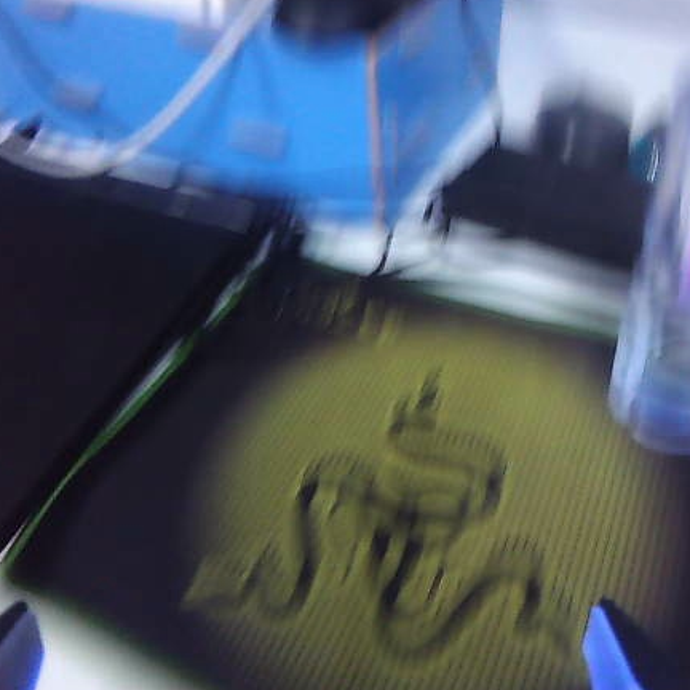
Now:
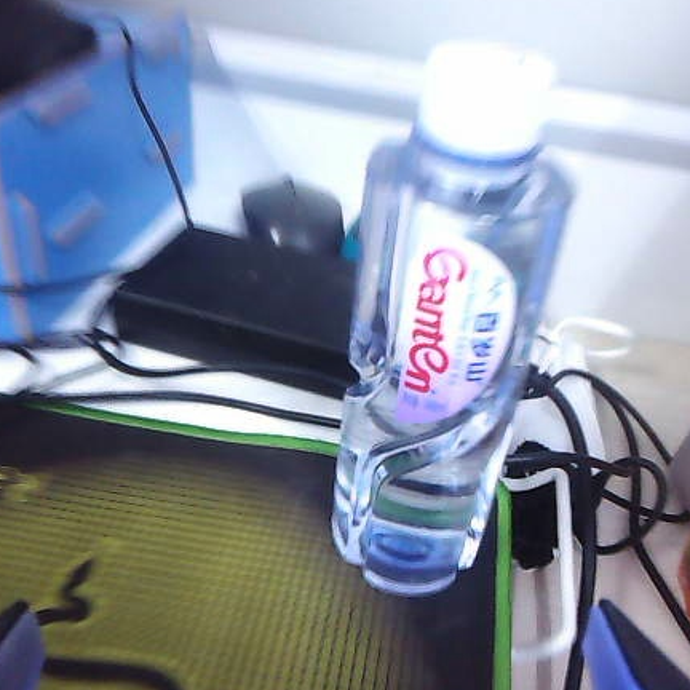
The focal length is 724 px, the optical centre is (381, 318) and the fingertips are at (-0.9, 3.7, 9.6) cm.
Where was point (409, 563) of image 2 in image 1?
[670, 430]
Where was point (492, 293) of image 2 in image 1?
out of view
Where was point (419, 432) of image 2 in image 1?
out of view
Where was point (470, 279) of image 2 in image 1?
out of view
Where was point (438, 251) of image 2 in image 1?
out of view
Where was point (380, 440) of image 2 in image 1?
[658, 328]
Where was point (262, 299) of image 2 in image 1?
[562, 206]
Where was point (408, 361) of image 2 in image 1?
out of view
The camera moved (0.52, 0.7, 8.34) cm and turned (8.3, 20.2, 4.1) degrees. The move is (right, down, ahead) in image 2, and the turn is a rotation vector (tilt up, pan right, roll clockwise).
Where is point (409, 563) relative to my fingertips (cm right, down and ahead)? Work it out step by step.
Match in image 1: (670, 430)
Lens distortion: small
Corrected for the turn = (670, 430) rotated by (-8.3, -20.2, -4.1) degrees = (415, 517)
Disparity in y = 517 - 563 = -46 px
Pixels from centre = 517 - 318 = 199 px
Depth = (focal length × move down - pixels from centre × move ahead) / disparity = (724 × 0.7 - 199 × 8.34) / (-46) = (506.8 - 1659.66) / (-46) = -1152.86 / (-46) = 25.1 cm
Right of the camera = (x - centre x) × depth / focal length = (409 - 381) × 25.1 / 724 = 1.0 cm
Down from the camera = (y - centre y) × depth / focal length = (563 - 318) × 25.1 / 724 = 8.5 cm
From the fingertips = (right, down, depth) - fingertips = (1.0, 8.5, 25.1) - (-0.9, 3.7, 9.6) = (1.9, 4.8, 15.5) cm
Between the fingers? no
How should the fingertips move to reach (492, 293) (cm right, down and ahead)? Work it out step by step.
Match in image 1: out of view, so can't triangulate
Estimated depth ≈ 18.5 cm
Right of the camera = (x - centre x) × depth / focal length = (492 - 381) × 18.5 / 724 = 2.8 cm
Down from the camera = (y - centre y) × depth / focal length = (293 - 318) × 18.5 / 724 = -0.6 cm
From the fingertips = (right, down, depth) - fingertips = (2.8, -0.6, 18.5) - (-0.9, 3.7, 9.6) = (3.7, -4.3, 8.9) cm
Between the fingers? no
